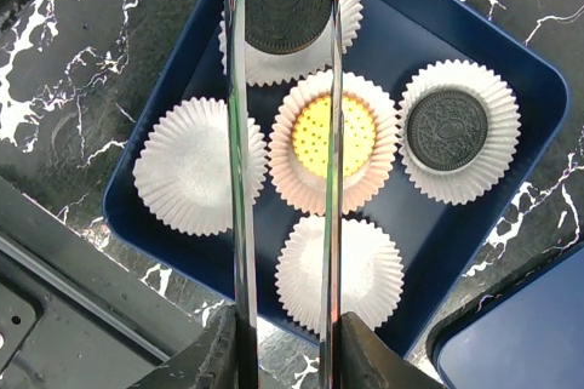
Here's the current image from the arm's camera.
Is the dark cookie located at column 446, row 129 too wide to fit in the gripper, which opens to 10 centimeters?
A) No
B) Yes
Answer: A) No
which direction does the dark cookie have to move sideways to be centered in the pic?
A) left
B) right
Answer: A) left
